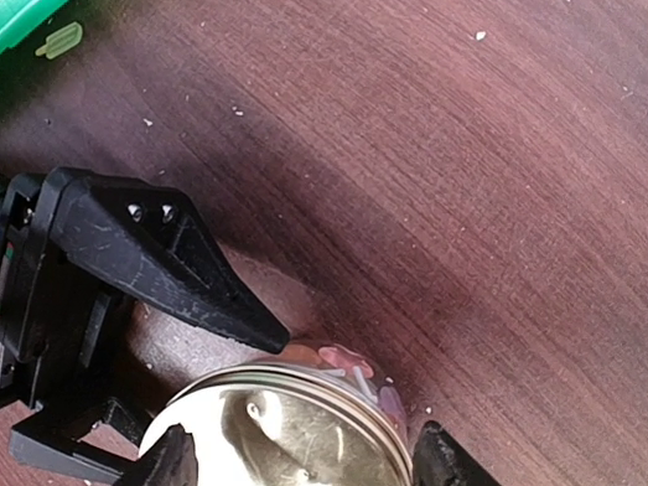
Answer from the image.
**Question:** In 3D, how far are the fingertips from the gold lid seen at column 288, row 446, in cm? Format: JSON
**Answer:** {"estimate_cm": 0.9}

